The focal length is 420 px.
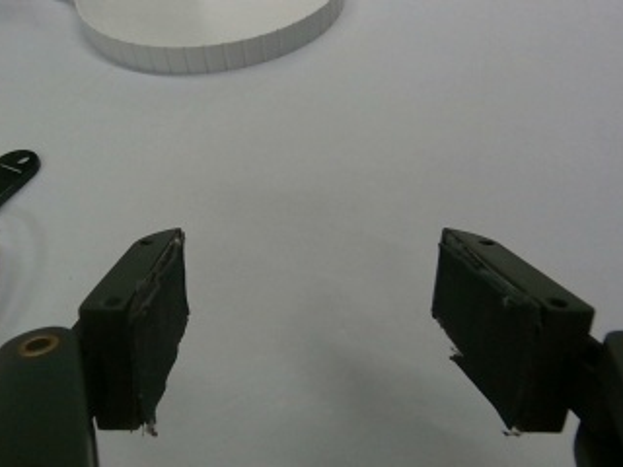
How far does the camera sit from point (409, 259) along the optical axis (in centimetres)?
15.9

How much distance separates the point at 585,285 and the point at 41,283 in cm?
19.5

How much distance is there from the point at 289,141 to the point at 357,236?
0.196 ft

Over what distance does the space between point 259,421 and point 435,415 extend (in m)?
0.05

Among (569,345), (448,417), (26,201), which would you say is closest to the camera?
(569,345)

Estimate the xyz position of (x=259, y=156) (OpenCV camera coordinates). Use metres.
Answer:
(-0.023, -0.034, 0.188)

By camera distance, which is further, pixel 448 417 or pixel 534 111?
pixel 534 111

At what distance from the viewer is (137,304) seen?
68 millimetres

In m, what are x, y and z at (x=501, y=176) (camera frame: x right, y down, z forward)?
(0.079, -0.024, 0.184)

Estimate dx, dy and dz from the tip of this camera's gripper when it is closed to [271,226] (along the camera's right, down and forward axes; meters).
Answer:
(-0.015, -0.009, 0.054)

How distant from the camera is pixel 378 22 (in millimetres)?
253

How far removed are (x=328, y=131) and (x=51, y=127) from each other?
0.447 ft

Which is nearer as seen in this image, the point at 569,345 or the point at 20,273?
the point at 569,345

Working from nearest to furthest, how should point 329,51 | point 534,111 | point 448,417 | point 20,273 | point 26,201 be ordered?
point 448,417 < point 20,273 < point 26,201 < point 534,111 < point 329,51

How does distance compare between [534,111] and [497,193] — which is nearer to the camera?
[497,193]

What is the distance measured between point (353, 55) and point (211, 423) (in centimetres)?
19.6

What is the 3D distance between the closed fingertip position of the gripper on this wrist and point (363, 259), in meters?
0.05

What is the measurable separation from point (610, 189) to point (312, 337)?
0.14 metres

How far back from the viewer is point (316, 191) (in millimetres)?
177

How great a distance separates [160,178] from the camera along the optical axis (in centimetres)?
18.0

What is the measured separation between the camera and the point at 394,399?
131 mm

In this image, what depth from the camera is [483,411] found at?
0.426ft

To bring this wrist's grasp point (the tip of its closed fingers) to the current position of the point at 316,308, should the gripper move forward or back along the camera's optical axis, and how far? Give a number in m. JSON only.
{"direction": "forward", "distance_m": 0.034}

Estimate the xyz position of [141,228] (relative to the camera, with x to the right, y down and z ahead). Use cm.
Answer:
(-6.8, -0.2, 16.4)

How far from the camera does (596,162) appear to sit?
0.19m

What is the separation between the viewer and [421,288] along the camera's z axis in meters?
0.15

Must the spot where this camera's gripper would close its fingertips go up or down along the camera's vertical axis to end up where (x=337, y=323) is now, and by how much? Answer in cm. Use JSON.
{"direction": "down", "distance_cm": 2.4}
